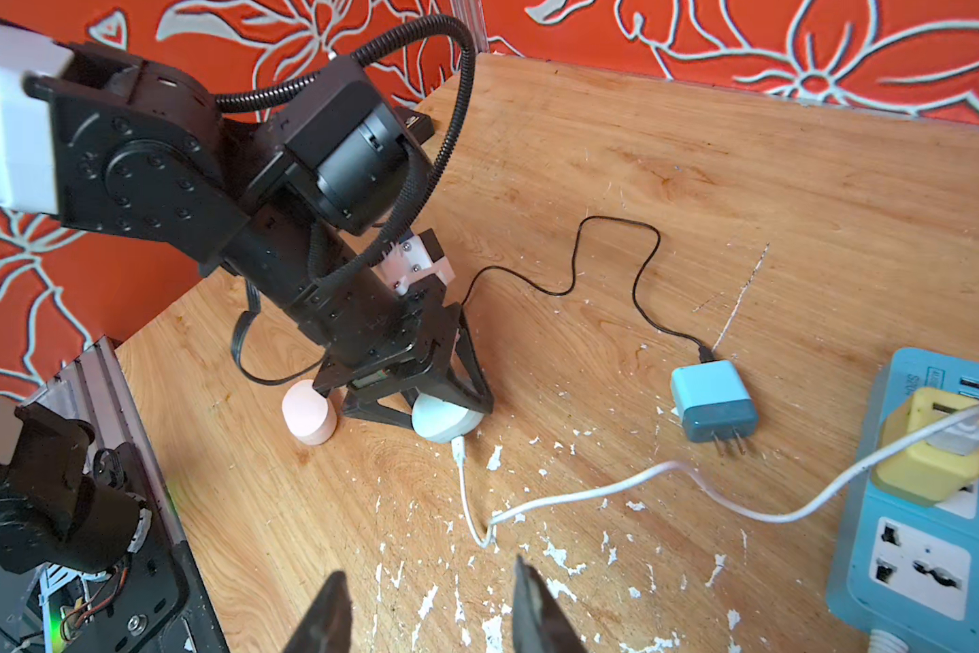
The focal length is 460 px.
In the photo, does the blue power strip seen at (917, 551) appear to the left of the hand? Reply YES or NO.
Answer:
NO
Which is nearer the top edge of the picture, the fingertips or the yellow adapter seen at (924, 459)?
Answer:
The yellow adapter seen at (924, 459) is nearer the top of the picture than the fingertips.
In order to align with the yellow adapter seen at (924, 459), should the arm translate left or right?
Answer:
Should be right.
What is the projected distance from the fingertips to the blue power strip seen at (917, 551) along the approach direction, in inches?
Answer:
Roughly 4.0 inches.
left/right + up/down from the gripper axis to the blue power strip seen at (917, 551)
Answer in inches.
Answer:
You'd move 9.6 inches right and 4.3 inches down.
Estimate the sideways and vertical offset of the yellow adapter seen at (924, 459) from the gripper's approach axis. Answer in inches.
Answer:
It's 9.1 inches right and 2.3 inches down.
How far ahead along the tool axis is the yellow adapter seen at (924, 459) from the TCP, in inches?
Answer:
Still 4.3 inches.
